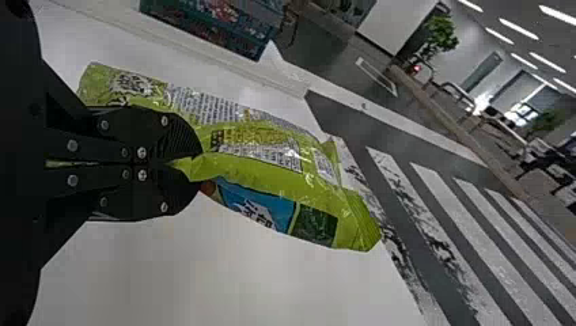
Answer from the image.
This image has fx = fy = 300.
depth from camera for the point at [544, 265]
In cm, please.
330.6 cm

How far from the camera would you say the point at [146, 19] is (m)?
0.607 m

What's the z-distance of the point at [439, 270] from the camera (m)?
2.030 m

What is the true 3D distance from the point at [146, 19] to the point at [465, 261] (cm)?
264.8 cm

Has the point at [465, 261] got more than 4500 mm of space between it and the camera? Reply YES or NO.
NO

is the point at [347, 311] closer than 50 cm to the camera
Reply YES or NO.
YES

